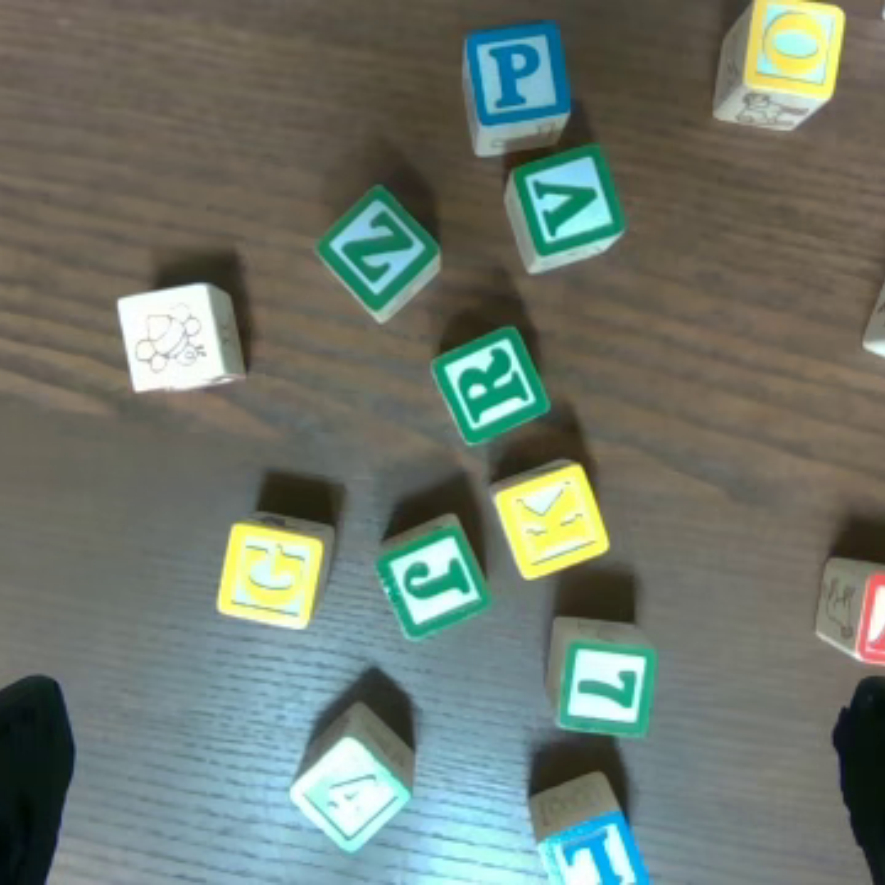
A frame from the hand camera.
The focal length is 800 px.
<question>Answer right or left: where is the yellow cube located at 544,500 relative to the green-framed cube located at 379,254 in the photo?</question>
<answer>right</answer>
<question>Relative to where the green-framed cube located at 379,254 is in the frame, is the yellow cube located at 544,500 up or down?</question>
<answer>down</answer>
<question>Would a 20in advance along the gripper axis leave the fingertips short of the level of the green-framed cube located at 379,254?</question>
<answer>No.</answer>
